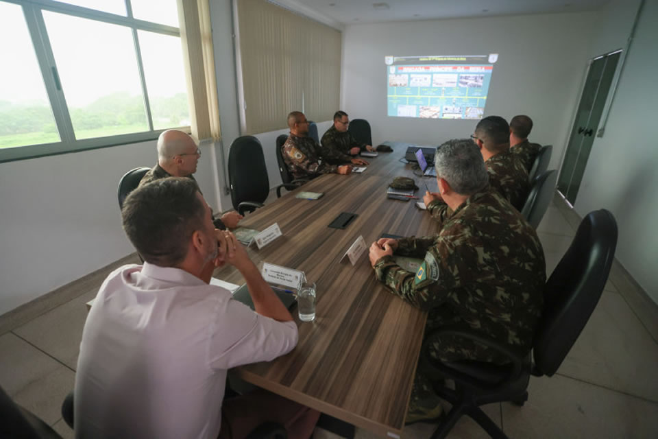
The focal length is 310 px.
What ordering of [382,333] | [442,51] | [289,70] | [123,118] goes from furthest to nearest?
[442,51] → [289,70] → [123,118] → [382,333]

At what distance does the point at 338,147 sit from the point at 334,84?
316 cm

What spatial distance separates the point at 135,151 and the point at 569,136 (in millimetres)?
6797

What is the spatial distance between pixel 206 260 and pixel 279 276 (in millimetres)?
447

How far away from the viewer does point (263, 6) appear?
165 inches

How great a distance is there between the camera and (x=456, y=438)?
147 centimetres

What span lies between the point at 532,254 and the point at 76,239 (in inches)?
127

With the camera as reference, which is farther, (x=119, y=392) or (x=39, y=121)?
(x=39, y=121)

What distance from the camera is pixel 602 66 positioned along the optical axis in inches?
173

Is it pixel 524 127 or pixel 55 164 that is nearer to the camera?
pixel 55 164

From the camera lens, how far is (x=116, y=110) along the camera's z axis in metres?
2.89

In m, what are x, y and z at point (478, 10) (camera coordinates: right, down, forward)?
(2.48, -3.47, 5.12)

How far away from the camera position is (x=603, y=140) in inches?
146

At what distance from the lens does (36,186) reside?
2.30 meters

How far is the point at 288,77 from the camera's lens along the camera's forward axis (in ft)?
16.5

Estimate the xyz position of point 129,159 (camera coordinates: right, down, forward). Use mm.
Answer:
(-1916, -575, 2955)

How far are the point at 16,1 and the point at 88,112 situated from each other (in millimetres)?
786

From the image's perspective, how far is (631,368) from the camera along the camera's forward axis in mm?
1892

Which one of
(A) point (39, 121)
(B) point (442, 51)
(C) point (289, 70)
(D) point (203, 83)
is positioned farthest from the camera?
(B) point (442, 51)

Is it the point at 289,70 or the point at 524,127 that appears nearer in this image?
the point at 524,127

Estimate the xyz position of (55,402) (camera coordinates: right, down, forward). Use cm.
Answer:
(-145, 97, 164)

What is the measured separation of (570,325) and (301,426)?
37.4 inches

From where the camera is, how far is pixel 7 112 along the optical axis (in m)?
2.15
